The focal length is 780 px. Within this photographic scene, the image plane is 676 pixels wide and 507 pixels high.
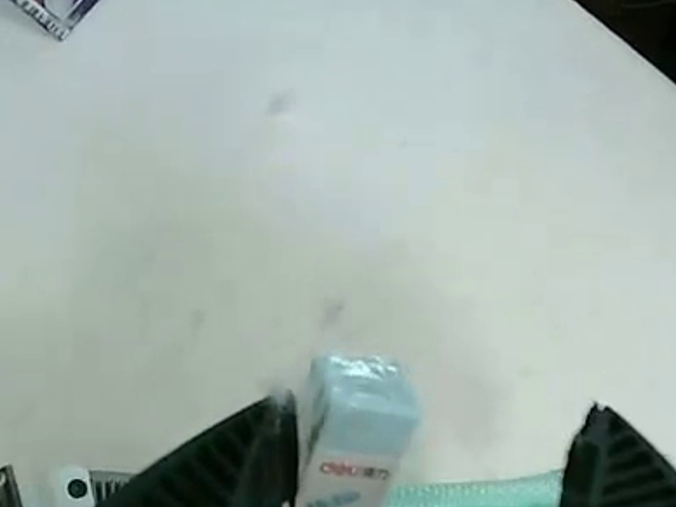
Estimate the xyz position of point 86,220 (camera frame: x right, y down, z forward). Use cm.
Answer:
(-13.0, -1.7, 40.9)

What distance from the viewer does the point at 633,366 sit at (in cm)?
39.6

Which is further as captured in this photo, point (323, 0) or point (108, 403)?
point (323, 0)

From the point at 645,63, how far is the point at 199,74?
0.887 feet

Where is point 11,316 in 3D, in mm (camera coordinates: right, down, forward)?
(-158, 31, 382)

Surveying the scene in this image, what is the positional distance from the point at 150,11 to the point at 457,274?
9.50 inches

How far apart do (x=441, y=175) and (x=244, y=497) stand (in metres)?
0.348

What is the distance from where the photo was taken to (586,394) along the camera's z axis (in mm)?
387

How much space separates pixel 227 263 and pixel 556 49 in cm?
24.7

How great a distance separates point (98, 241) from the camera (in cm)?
40.4

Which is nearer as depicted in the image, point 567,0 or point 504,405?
point 504,405

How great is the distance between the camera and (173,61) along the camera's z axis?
1.510 feet

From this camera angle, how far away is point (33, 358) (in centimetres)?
37.3

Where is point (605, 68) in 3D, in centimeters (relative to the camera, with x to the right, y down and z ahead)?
(16.3, -11.2, 48.6)

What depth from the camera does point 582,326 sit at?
405 mm

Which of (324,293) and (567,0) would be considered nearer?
(324,293)

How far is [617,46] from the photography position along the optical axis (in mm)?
494

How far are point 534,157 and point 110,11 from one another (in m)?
0.262

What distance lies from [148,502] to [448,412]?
0.950 ft

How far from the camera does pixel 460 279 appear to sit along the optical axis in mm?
412

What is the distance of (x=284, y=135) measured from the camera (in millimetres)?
445
